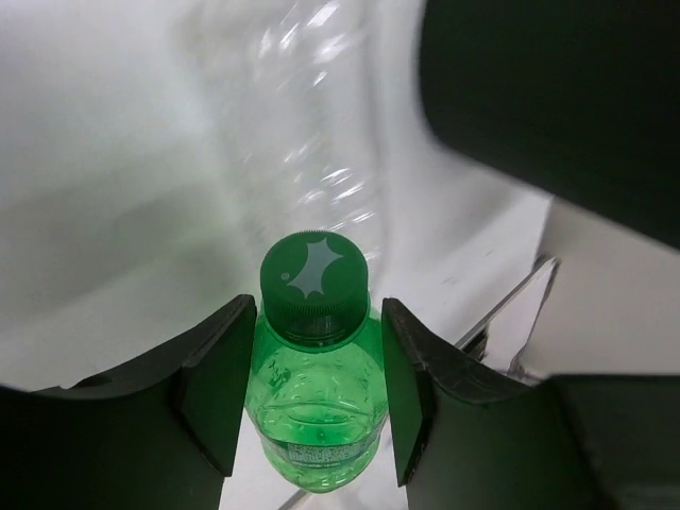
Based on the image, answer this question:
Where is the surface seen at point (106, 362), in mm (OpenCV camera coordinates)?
(-113, 52, 207)

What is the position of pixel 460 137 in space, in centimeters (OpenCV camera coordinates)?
(8.6, -8.1, 27.9)

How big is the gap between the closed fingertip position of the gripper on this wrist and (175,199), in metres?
0.091

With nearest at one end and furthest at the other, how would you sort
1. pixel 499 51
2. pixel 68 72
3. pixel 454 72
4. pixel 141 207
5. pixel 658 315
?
pixel 68 72 < pixel 141 207 < pixel 499 51 < pixel 454 72 < pixel 658 315

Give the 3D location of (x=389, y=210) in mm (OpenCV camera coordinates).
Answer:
(43, -36, 315)

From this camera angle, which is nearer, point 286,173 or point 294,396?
point 294,396

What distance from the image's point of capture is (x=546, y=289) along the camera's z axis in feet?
2.464

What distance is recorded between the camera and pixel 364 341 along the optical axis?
0.147 m

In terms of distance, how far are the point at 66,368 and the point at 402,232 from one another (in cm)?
24.5

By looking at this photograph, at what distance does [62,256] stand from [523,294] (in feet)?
2.142

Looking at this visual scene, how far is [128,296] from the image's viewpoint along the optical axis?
0.199 metres

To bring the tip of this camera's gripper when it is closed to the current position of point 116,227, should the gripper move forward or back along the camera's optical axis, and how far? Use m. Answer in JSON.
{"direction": "forward", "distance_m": 0.031}

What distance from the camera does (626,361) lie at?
701 millimetres

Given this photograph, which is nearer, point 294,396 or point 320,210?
point 294,396

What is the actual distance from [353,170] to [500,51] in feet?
0.343

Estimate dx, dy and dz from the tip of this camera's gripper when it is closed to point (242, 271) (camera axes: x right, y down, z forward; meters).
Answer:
(-0.046, -0.010, 0.092)

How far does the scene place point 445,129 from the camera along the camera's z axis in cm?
28.5

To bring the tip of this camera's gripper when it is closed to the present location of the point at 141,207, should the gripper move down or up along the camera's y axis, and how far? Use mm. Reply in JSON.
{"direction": "up", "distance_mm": 39}

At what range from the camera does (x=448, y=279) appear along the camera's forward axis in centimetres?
44.9

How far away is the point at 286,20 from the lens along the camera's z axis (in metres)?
0.189

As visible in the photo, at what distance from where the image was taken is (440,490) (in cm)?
7.1

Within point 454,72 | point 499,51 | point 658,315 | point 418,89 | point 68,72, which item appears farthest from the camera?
point 658,315

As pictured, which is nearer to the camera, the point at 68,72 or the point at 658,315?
the point at 68,72

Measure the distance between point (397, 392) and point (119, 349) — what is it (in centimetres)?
16.1

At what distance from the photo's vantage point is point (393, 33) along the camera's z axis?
0.780ft

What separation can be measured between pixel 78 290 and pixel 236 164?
92mm
